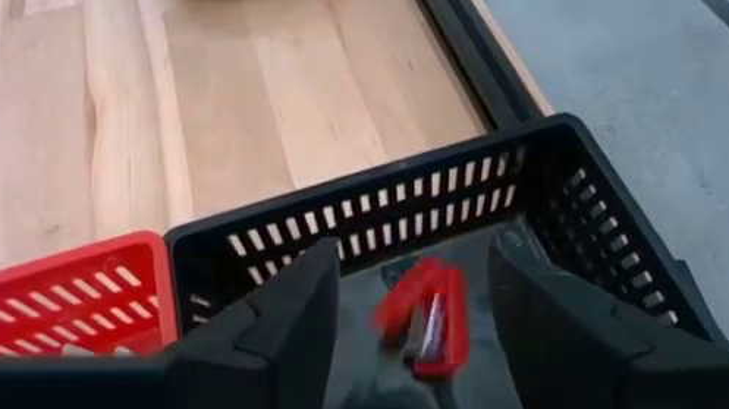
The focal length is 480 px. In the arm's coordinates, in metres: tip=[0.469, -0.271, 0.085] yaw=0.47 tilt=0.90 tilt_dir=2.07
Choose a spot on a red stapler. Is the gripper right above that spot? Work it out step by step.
Red stapler: pixel (423, 317)
Where the gripper would land: (407, 346)
Gap right in the picture ≈ 0.007 m
Gap up in the picture ≈ 0.011 m
Picture right, in the arm's axes = (cos(yaw), sin(yaw)) = (cos(0.47), sin(0.47)) = (0.892, 0.453)
Picture up, in the arm's axes = (-sin(yaw), cos(yaw)) = (-0.453, 0.892)
Move = gap right × picture right + gap up × picture up = 0.007 × (0.892, 0.453) + 0.011 × (-0.453, 0.892) = (0.001, 0.013) m
Target = tip + move = (0.469, -0.271) + (0.001, 0.013) = (0.470, -0.258) m
Length of the move = √(0.001² + 0.013²) = 0.013 m
Lined up (within 0.02 m)? 0.013 < 0.02, so yes
